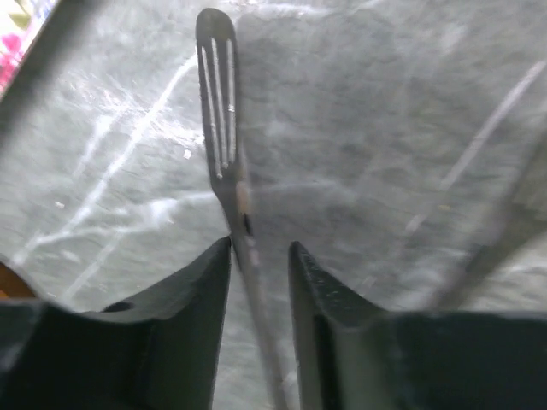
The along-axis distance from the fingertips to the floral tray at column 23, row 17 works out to 4 centimeters.
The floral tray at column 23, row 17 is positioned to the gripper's left.
